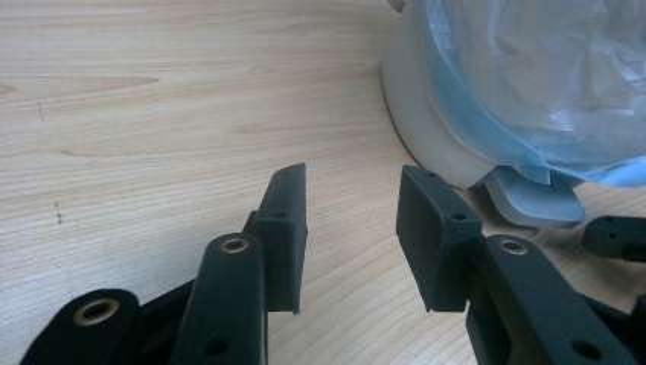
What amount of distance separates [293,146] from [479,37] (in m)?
0.121

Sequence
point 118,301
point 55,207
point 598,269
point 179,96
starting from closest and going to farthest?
point 118,301, point 55,207, point 179,96, point 598,269

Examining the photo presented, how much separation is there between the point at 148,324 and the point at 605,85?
7.74 inches

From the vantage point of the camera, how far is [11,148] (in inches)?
6.24

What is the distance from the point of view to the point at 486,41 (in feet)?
0.534

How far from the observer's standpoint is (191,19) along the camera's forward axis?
0.263m

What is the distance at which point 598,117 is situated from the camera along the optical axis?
0.163 metres

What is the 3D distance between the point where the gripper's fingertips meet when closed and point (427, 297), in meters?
0.040

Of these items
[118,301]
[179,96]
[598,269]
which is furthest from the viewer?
[598,269]

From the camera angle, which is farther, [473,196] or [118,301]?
[473,196]

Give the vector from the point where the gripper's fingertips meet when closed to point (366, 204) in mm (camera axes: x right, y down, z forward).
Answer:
(17, 6, 92)

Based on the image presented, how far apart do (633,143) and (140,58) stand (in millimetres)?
294

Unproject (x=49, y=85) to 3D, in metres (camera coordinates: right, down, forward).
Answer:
(-0.155, -0.055, 0.185)

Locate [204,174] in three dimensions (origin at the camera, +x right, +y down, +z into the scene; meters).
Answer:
(-0.065, -0.005, 0.183)

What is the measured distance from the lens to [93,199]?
156 mm

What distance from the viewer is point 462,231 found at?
2.97 inches

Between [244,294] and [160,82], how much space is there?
0.199m

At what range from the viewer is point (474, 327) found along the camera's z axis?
71 millimetres

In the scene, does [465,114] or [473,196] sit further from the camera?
[473,196]

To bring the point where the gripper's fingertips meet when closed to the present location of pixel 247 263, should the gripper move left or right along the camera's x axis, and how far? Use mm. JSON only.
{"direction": "left", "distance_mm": 25}

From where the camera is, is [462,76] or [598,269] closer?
[462,76]

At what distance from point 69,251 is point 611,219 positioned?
297 mm

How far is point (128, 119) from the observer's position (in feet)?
0.619

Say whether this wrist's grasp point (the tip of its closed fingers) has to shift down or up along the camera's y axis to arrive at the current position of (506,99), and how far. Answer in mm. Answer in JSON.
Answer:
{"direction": "up", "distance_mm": 51}

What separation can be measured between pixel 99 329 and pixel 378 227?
0.162 metres

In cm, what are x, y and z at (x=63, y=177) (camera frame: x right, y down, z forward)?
(-12.5, -0.3, 15.8)

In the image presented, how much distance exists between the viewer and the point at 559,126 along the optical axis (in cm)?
17.2
